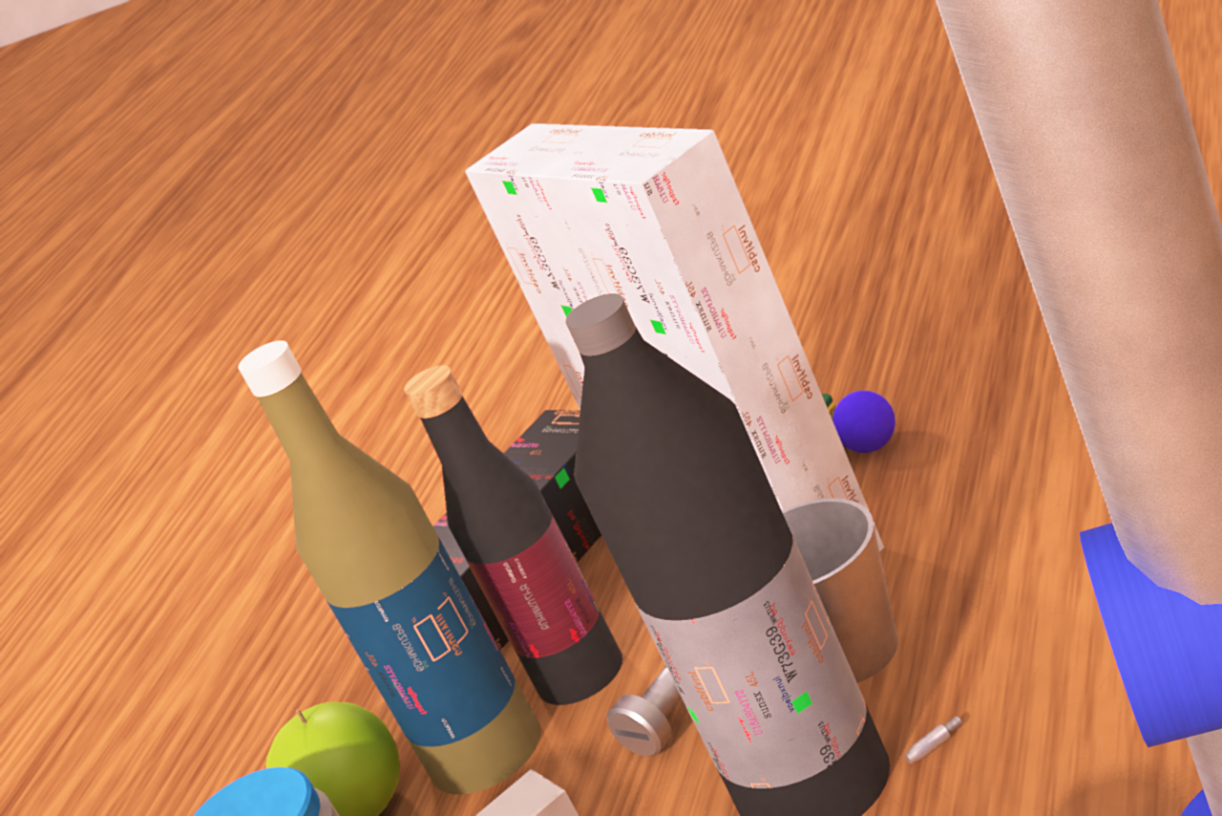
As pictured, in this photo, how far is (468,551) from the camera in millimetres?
1144

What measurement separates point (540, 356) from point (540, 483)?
35.4 centimetres

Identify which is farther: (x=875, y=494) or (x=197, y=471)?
(x=197, y=471)

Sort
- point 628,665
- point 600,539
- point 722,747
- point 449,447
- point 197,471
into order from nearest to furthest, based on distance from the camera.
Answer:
point 722,747 < point 449,447 < point 628,665 < point 600,539 < point 197,471

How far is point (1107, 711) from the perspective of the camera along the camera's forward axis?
0.99 meters

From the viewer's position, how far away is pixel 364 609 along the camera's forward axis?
1.09m

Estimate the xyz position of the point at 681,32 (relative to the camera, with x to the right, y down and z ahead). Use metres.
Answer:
(0.085, -0.454, 2.276)

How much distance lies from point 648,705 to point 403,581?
0.525 feet

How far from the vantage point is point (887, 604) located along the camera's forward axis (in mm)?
1088

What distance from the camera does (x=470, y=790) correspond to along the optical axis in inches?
45.27

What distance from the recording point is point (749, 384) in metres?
1.11

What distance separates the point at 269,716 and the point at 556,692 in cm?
24.8

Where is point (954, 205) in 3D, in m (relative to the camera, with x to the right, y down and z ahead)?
(0.287, -0.169, 1.574)

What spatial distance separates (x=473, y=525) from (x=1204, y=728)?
497 mm

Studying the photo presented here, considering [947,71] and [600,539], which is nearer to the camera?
[600,539]

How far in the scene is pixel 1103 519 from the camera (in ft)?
3.71

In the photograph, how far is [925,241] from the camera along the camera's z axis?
5.050 feet

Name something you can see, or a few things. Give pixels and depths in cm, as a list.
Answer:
- plug (932, 740): 101.3 cm
